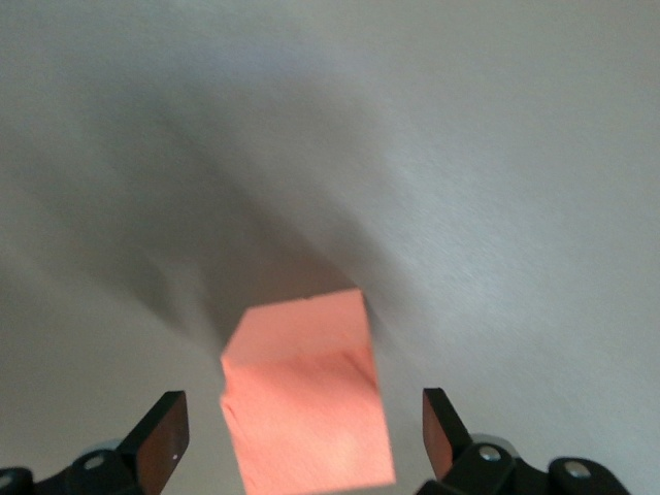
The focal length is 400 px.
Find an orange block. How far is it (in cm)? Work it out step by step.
Position in the image: (301, 404)
Endpoints: (224, 413), (376, 385)
Span in pixels = sqrt((376 - 224)^2 + (413 - 385)^2) = 155 px
Physical span: about 5.7 cm
Depth = focal length * physical span / span in pixels = 400 * 5.7 / 155 = 14.7 cm
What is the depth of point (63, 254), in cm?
19.7
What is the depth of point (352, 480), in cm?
15.3
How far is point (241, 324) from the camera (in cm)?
18.5
